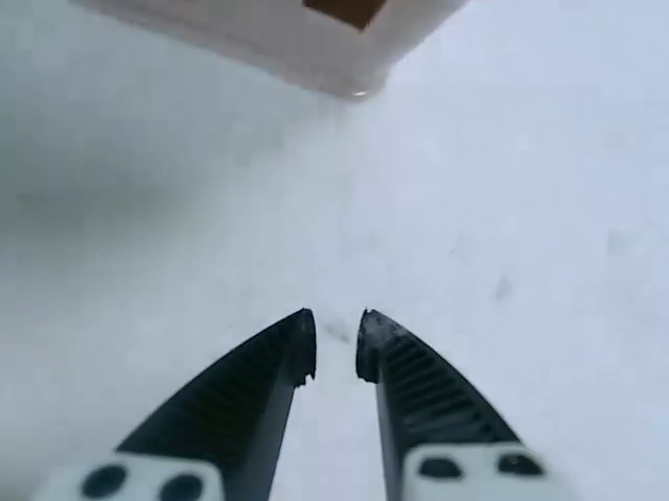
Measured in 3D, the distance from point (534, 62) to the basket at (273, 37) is 0.149 m.
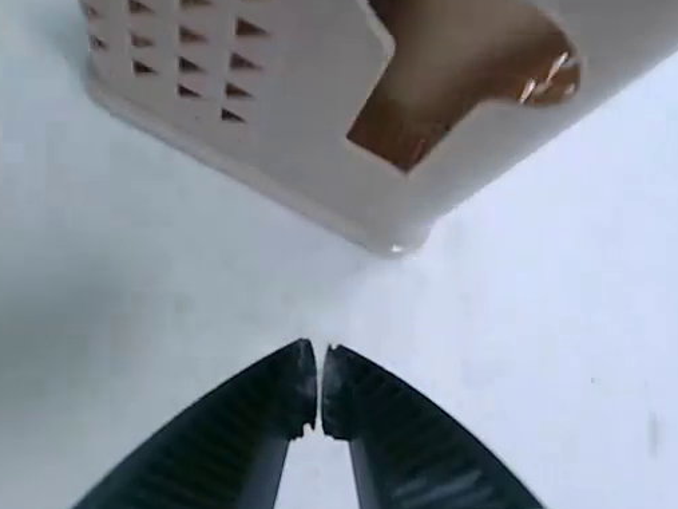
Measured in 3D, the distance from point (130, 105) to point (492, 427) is 0.187 m.
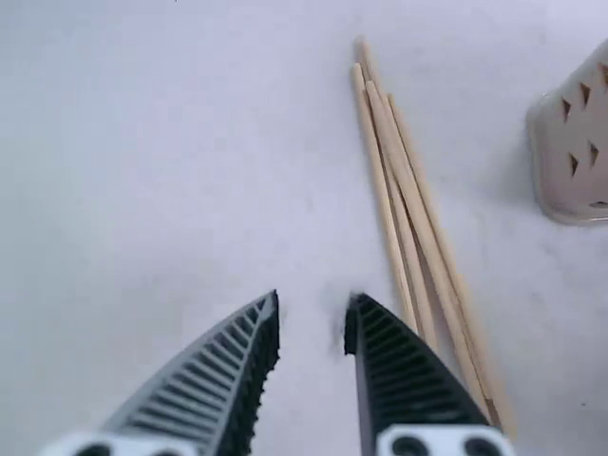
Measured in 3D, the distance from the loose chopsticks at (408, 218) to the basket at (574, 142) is 0.082 m.
